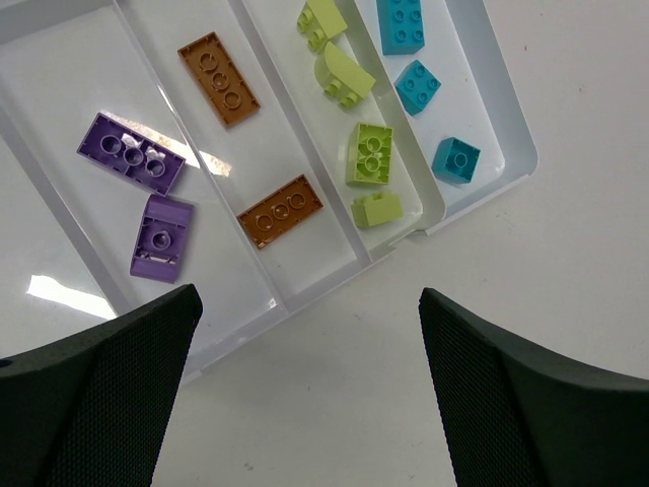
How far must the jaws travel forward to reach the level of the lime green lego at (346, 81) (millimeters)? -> That'd be 214 millimeters.
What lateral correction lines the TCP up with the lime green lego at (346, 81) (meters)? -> For the lime green lego at (346, 81): 0.021 meters to the right.
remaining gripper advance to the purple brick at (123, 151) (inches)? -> 5.7 inches forward.
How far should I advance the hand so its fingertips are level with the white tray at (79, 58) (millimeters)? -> About 200 millimeters, forward only.
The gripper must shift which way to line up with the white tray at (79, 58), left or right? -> Going by the photo, left.
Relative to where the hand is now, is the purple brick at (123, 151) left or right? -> Left, as far as I can tell.
